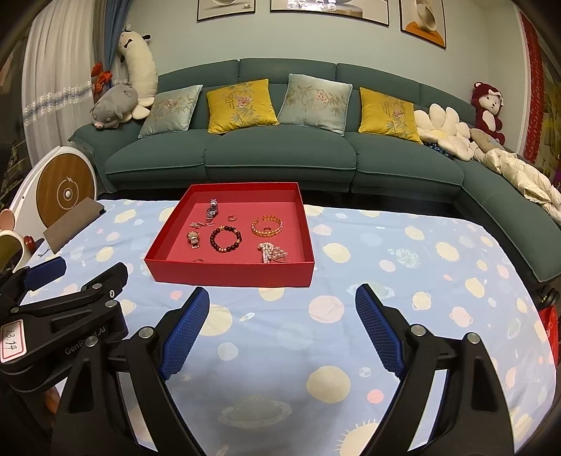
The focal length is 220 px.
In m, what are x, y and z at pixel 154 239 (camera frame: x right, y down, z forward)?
(-0.248, 0.023, 0.370)

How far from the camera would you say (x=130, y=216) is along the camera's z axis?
1.417 ft

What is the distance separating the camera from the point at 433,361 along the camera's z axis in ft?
0.168

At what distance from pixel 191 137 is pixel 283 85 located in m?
0.733

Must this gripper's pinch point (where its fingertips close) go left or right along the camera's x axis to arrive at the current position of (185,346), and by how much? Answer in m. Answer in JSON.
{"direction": "left", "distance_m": 0.044}

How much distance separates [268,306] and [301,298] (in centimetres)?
4.7

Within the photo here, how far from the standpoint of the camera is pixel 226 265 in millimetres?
265

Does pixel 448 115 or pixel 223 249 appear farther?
pixel 448 115

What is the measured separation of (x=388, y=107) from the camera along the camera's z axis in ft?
3.574

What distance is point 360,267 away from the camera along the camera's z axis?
32.8 centimetres

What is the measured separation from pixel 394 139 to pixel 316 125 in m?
0.469

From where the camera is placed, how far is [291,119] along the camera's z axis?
1188 millimetres

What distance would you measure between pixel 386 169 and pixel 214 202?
796 mm

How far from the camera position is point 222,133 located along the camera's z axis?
114.5 centimetres

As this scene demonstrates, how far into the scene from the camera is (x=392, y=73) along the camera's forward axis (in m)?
1.210

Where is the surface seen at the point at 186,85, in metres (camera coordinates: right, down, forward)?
(-0.718, -1.077, 1.267)

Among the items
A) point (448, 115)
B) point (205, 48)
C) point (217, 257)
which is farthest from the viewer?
point (205, 48)

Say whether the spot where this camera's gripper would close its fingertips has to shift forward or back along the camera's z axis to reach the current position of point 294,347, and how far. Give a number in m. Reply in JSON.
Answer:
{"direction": "forward", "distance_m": 0.094}

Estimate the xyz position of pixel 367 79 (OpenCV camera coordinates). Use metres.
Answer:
(0.625, -1.057, 1.188)

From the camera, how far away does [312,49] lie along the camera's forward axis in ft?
3.918

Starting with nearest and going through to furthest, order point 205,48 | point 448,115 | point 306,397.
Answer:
point 306,397 < point 448,115 < point 205,48

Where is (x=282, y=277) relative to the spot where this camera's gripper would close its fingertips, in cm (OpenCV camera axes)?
(0.1, 3.0, 15.2)

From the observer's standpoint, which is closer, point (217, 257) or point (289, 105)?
point (217, 257)

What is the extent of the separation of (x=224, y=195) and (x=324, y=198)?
0.818 m

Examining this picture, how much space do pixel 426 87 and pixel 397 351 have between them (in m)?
1.959

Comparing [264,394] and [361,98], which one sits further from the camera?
[361,98]

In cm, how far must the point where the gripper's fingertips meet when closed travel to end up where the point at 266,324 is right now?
14.7
